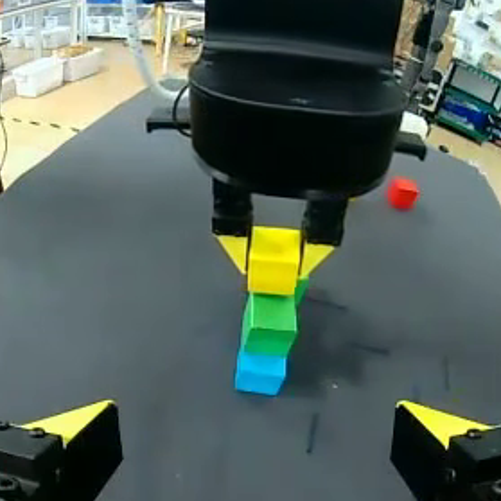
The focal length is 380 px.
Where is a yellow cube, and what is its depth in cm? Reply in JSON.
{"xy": [277, 246], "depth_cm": 23.1}
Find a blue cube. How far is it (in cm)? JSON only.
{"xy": [261, 376], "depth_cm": 24.4}
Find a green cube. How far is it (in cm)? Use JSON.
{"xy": [272, 315], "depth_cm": 23.7}
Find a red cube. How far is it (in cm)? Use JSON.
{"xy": [399, 193], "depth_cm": 46.9}
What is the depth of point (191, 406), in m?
0.24
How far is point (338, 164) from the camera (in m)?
0.10
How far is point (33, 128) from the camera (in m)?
1.92
